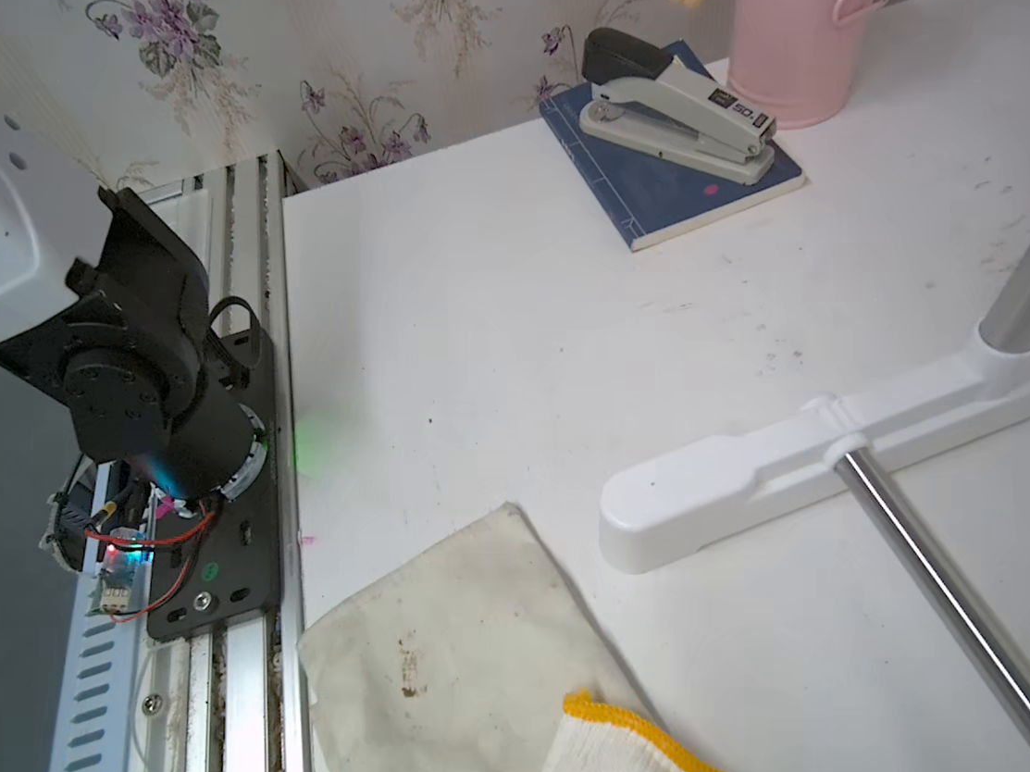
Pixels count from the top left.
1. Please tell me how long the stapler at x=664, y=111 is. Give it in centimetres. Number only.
14.2
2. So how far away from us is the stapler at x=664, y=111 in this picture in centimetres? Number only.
43.1
